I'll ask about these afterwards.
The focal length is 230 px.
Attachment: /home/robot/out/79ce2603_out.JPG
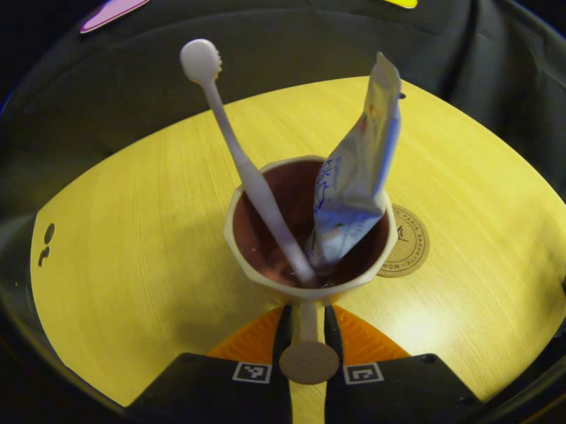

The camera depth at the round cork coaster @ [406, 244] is 19.7cm.
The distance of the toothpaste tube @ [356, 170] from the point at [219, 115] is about 7.4cm.
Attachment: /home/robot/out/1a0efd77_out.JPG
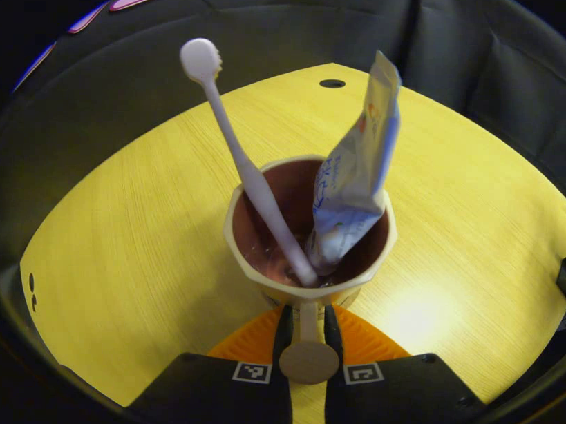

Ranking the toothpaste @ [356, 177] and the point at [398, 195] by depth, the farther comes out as the point at [398, 195].
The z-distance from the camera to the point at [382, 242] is 9.0cm.
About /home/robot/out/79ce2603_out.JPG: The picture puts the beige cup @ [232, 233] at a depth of 9.7cm.
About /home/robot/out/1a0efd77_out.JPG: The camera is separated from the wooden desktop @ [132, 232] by 22.3cm.
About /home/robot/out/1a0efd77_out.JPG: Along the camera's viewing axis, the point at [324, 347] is 7.7cm out.
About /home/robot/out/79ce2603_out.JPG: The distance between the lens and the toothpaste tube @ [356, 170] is 7.8cm.
